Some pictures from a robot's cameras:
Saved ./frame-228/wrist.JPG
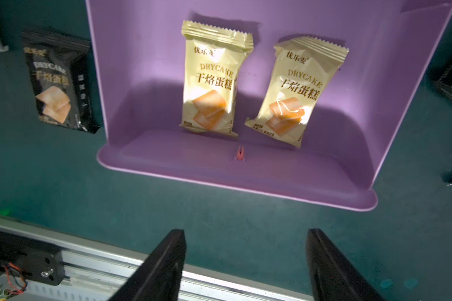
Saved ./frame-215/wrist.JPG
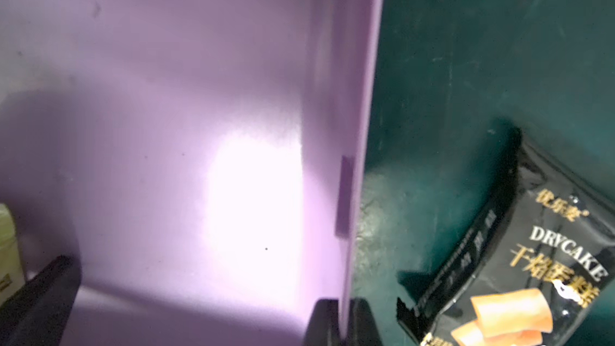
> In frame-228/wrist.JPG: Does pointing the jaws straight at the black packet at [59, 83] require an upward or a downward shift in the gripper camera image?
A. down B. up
B.
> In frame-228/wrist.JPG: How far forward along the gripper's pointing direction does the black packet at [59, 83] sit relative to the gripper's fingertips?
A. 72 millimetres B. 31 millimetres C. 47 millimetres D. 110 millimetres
D.
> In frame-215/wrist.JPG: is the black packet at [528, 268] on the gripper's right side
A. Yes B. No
A.
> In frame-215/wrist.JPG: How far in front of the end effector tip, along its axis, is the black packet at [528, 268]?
22 millimetres
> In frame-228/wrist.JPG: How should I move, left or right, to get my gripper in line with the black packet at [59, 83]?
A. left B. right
A.
